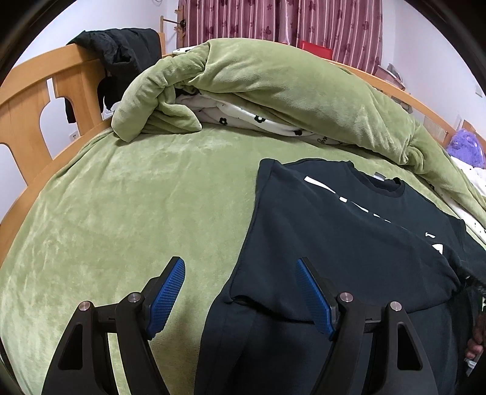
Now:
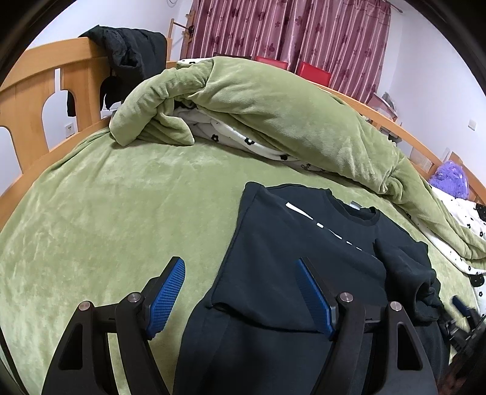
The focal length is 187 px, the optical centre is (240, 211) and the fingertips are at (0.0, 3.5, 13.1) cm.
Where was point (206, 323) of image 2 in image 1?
[227, 321]
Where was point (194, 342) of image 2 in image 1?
[215, 343]
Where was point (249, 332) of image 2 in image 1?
[278, 327]
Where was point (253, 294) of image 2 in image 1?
[278, 282]
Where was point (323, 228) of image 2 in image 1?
[347, 201]
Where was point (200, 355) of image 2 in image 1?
[221, 357]
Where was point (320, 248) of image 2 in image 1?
[344, 223]
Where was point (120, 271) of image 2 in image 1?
[129, 271]
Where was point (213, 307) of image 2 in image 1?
[234, 302]
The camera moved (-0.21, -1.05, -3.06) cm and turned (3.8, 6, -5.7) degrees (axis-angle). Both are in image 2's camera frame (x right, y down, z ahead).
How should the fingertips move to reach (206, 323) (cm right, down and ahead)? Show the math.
Match in image 1: (227, 321)
Lens distortion: too large to triangulate
Estimated depth ≈ 17.3 cm
Right of the camera ≈ -3.6 cm
Down from the camera ≈ 12.0 cm
Offset = (right, down, depth) − fingertips = (-3.6, 12.0, 17.3) − (0.0, 3.5, 13.1) = (-3.6, 8.5, 4.2) cm
Between the fingers? no
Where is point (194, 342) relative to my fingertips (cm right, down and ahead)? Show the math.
Match in image 1: (215, 343)
Lens distortion: too large to triangulate
Estimated depth ≈ 15.5 cm
Right of the camera ≈ -4.7 cm
Down from the camera ≈ 13.5 cm
Offset = (right, down, depth) − fingertips = (-4.7, 13.5, 15.5) − (0.0, 3.5, 13.1) = (-4.7, 10.0, 2.4) cm
Between the fingers? no
